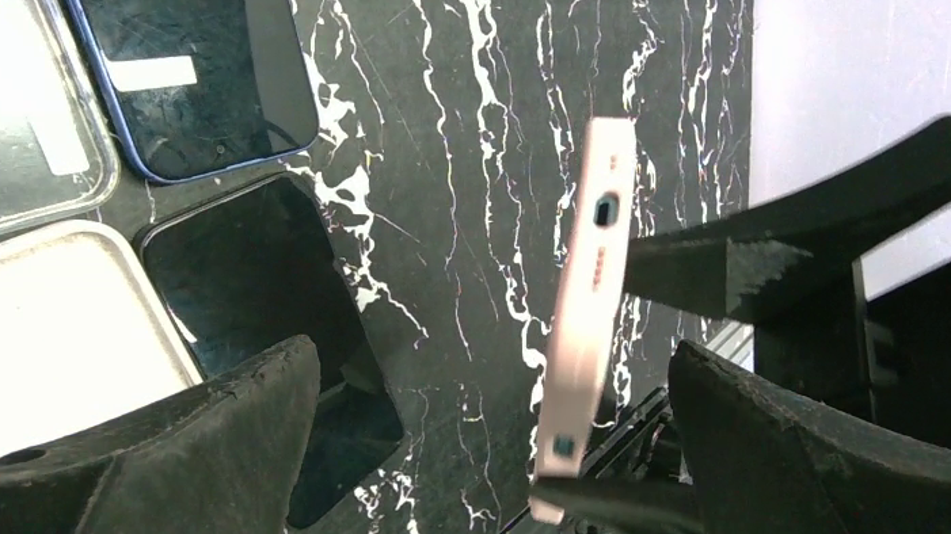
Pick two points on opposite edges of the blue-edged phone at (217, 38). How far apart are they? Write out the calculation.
Actual size: about 7.1 cm
Edge pixels: (93, 71), (291, 19)
Apparent size = sqrt((291 - 93)^2 + (71 - 19)^2) = 205 px
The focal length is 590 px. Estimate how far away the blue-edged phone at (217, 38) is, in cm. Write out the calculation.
Depth = focal length * actual size / apparent size = 590 * 7.1 / 205 = 20.4 cm
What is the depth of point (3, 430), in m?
0.18
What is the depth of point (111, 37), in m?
0.18
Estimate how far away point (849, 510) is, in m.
0.07
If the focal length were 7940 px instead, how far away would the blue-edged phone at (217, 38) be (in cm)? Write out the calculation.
Depth = focal length * actual size / apparent size = 7940 * 7.1 / 205 = 275.0 cm
